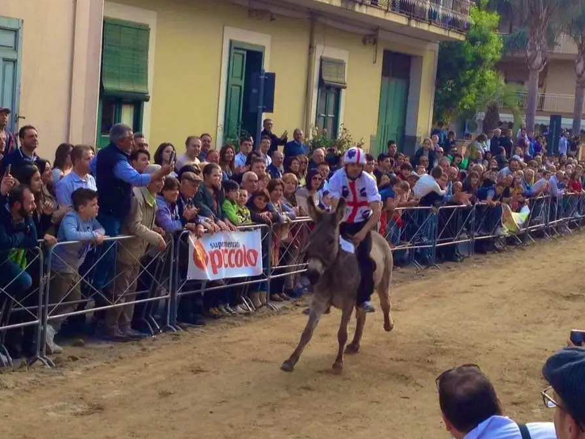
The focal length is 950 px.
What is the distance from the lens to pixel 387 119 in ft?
87.6

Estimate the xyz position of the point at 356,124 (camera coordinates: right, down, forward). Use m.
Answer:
(1.65, -2.47, 24.47)

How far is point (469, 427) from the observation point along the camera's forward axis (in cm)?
376

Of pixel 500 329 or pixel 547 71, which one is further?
pixel 547 71

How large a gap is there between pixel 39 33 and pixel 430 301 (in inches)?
278

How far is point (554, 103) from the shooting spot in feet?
179

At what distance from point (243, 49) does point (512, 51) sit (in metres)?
28.0

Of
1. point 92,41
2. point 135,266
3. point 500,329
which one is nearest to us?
point 135,266

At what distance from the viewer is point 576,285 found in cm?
1654

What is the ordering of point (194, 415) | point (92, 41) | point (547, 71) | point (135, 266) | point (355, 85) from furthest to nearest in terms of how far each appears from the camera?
point (547, 71), point (355, 85), point (92, 41), point (135, 266), point (194, 415)

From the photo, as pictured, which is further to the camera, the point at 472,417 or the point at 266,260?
the point at 266,260

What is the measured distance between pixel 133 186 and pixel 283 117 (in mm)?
11168

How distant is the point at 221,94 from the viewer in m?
19.0

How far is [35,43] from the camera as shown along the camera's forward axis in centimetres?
1404

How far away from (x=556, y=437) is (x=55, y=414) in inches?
213

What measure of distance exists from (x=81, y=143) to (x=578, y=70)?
3484cm

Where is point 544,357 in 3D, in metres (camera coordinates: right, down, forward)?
(2.93, 1.60, 11.08)

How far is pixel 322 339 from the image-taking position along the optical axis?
11164 mm

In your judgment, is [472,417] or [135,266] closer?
[472,417]

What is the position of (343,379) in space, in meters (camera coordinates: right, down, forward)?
(0.51, 1.61, 9.57)

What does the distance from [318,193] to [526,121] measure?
90.3 feet

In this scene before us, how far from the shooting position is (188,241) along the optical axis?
1100 centimetres

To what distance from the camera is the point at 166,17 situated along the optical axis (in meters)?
17.3
